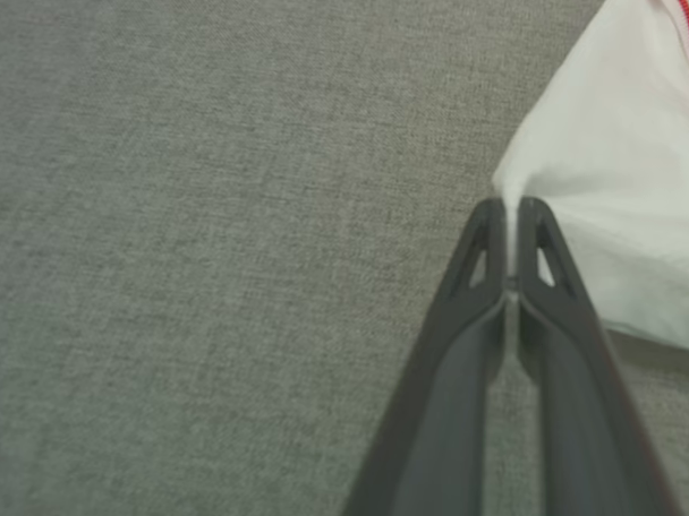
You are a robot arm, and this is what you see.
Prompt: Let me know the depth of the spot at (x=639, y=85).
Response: 12.8 centimetres

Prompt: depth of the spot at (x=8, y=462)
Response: 13.1 centimetres

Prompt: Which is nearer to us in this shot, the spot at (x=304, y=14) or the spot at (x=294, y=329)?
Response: the spot at (x=294, y=329)

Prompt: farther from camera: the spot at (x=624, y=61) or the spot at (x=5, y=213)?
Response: the spot at (x=5, y=213)

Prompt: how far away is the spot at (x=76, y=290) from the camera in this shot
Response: 14.5 centimetres

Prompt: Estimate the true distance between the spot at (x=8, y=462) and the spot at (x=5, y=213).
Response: 6.0 centimetres

